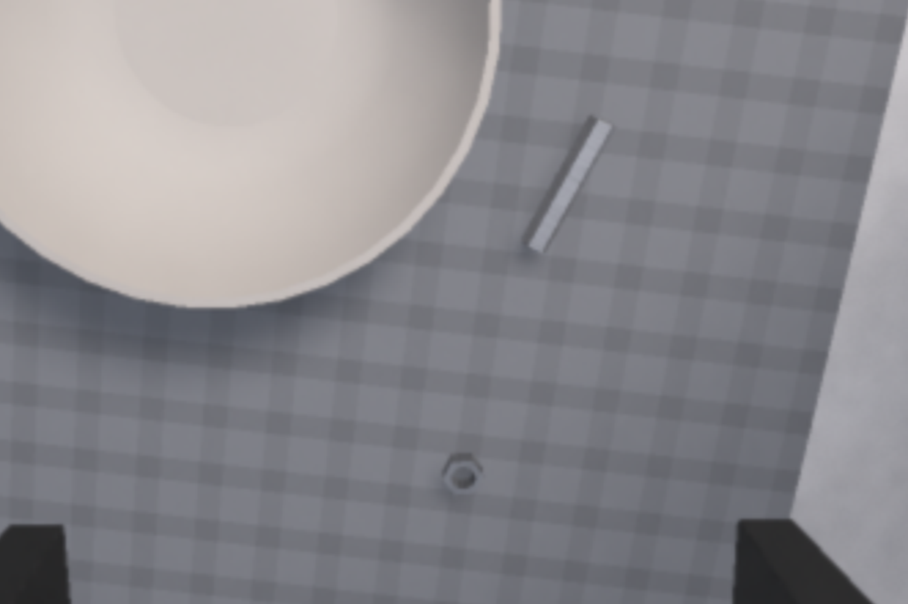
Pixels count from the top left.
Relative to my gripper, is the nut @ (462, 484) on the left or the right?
right

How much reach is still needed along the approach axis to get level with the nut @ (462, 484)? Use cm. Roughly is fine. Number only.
20

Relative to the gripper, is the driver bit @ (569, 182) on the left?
nope

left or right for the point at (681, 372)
right

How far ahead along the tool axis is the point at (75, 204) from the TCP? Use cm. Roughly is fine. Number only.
17

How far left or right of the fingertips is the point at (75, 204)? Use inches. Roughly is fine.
left: 4

